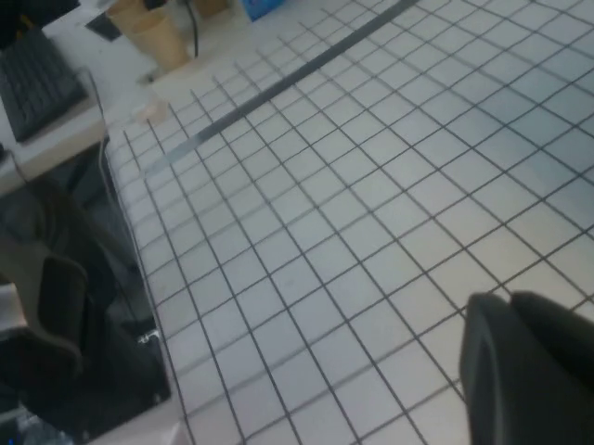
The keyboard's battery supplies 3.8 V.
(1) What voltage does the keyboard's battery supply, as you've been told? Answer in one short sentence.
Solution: The keyboard's battery supplies 3.8 V.
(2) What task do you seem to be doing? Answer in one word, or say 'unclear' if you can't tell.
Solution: Unclear
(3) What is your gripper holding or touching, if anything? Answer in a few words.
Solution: Nothing that can be seen
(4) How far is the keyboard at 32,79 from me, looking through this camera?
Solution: 95.0 centimetres.
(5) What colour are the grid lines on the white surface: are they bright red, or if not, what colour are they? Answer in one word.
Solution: Black
